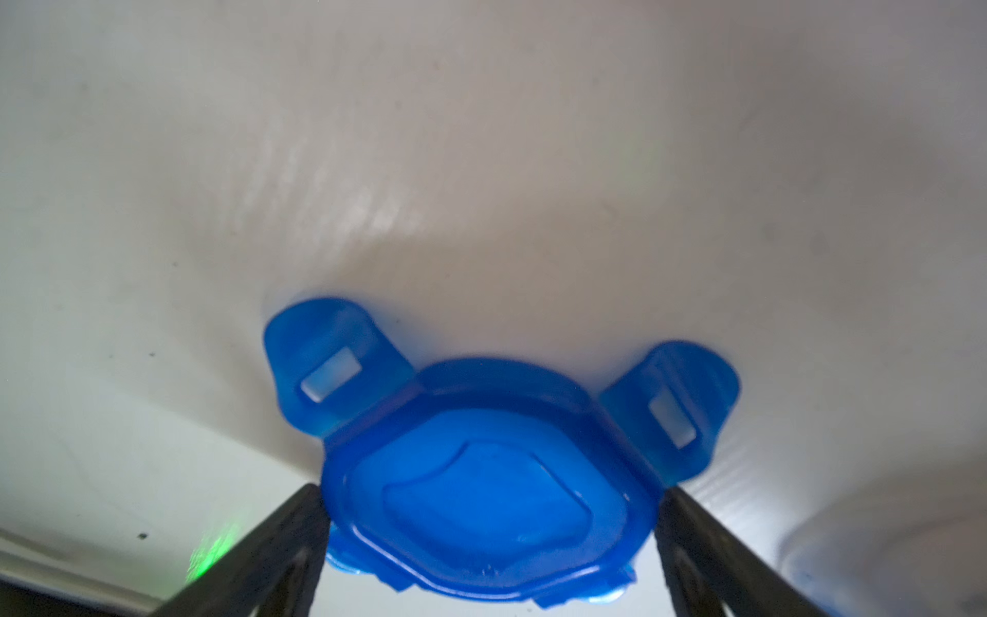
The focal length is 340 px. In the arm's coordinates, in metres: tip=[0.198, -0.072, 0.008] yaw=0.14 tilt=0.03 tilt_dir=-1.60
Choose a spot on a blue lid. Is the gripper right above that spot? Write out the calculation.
Blue lid: pixel (495, 483)
Going straight down, the gripper lands at: (492, 502)
Gap right in the picture: about 0.000 m
Gap up in the picture: about 0.016 m
Picture right, in the arm's axes = (cos(yaw), sin(yaw)) = (cos(0.14), sin(0.14)) = (0.990, 0.140)
Picture up, in the arm's axes = (-sin(yaw), cos(yaw)) = (-0.140, 0.990)
Move = gap right * picture right + gap up * picture up = 0.000 * (0.990, 0.140) + 0.016 * (-0.140, 0.990) = (-0.002, 0.016) m
New position = tip + move = (0.198, -0.072) + (-0.002, 0.016) = (0.196, -0.056) m
Length of the move = sqrt((-0.002)^2 + 0.016^2) = 0.016 m
Lined up (within 0.02 m)? 0.016 < 0.02, so yes
